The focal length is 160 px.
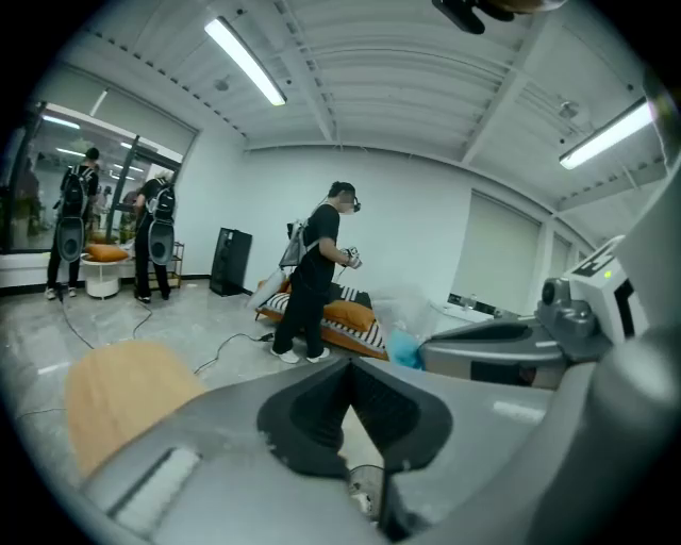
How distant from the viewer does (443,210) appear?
1805 millimetres

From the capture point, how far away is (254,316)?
6.104ft

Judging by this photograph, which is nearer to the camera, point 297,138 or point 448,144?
point 448,144

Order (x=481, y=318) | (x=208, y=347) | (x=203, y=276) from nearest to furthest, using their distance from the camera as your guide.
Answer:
1. (x=208, y=347)
2. (x=481, y=318)
3. (x=203, y=276)

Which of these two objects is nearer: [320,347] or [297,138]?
[320,347]

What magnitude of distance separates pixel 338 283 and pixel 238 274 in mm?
1668

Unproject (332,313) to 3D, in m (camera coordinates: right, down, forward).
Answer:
(-0.136, 0.319, 1.498)

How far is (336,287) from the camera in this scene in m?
2.093

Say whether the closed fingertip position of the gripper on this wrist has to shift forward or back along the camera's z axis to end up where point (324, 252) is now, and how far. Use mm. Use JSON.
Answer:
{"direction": "forward", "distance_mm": 965}

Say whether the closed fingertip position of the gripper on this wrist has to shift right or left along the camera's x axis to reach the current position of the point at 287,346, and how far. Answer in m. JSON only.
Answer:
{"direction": "left", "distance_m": 0.523}

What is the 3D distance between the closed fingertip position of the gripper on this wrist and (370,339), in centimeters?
143.0

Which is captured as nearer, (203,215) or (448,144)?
(448,144)

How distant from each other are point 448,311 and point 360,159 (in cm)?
225.8

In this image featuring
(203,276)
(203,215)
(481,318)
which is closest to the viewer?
(481,318)

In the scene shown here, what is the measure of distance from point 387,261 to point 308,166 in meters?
1.876

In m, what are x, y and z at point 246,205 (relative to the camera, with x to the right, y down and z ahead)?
(-1.752, -1.291, 2.388)

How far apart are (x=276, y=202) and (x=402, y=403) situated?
2790 millimetres

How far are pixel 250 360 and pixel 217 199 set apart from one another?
2.834 meters

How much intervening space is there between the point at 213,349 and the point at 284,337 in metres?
0.638

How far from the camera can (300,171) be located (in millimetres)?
2156

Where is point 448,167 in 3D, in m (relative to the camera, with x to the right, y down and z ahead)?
(1.396, -1.549, 1.727)

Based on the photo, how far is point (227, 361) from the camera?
101.3 cm

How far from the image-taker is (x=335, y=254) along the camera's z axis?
108.7 cm

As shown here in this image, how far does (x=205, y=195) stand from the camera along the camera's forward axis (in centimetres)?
201.8

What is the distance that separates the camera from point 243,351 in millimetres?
1193

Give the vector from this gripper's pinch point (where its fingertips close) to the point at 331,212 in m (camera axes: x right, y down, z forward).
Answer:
(-0.121, -0.549, 1.009)

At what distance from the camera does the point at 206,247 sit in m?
2.368
